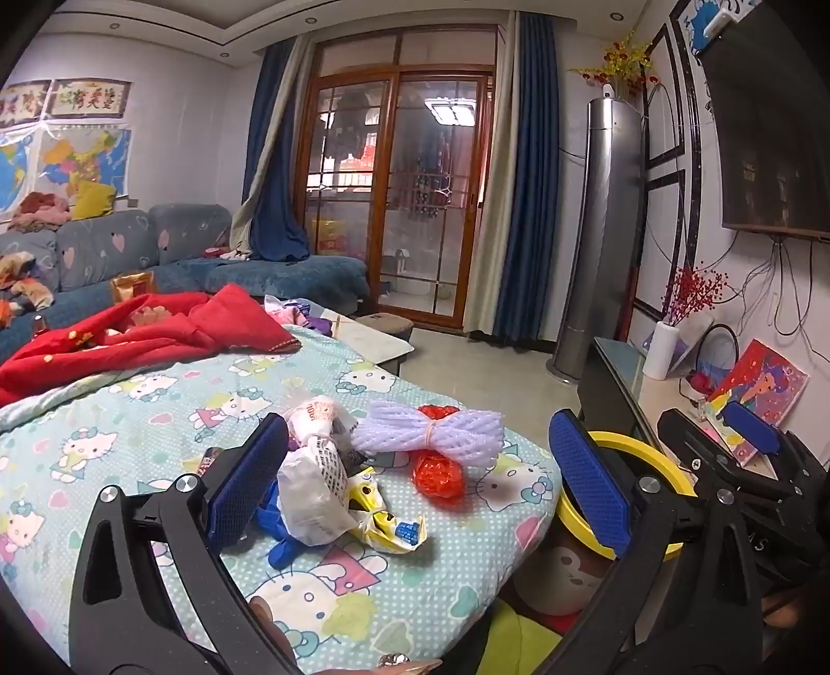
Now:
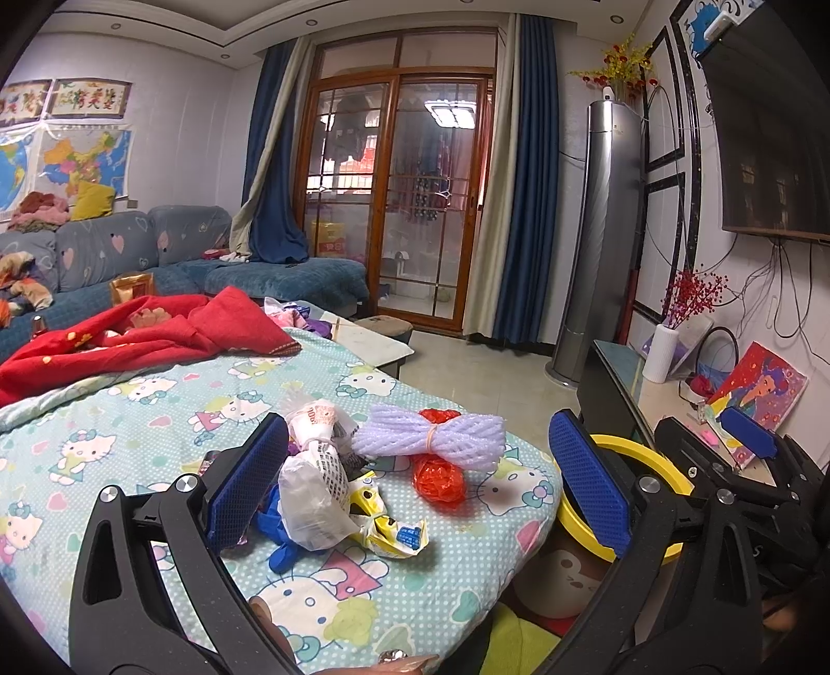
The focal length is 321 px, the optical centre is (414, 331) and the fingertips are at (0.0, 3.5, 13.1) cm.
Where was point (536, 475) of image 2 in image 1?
[535, 472]
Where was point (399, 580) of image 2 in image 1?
[397, 576]
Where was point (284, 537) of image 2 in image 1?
[283, 532]
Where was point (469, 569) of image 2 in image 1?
[468, 565]
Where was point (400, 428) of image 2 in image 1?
[400, 424]
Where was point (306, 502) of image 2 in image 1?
[305, 498]
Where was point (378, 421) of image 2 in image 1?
[378, 417]
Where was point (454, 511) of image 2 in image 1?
[453, 507]
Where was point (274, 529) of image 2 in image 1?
[273, 525]
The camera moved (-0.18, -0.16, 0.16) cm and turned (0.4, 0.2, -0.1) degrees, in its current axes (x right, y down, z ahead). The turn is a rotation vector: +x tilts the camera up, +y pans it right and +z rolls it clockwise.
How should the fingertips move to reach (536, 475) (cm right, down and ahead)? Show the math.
In image 1: (535, 472)
Lens distortion: too large to triangulate
Depth by eye ≈ 30.9 cm
Right of the camera ≈ 13.5 cm
Down from the camera ≈ 16.0 cm
Offset = (right, down, depth) - fingertips = (13.5, 16.0, 30.9) - (0.0, 3.5, 13.1) = (13.5, 12.5, 17.8) cm
Between the fingers? no
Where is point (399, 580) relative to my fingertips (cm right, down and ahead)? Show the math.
In image 1: (397, 576)
Lens distortion: too large to triangulate
Depth by eye ≈ 18.9 cm
Right of the camera ≈ -1.2 cm
Down from the camera ≈ 19.0 cm
Offset = (right, down, depth) - fingertips = (-1.2, 19.0, 18.9) - (0.0, 3.5, 13.1) = (-1.2, 15.5, 5.8) cm
Between the fingers? no
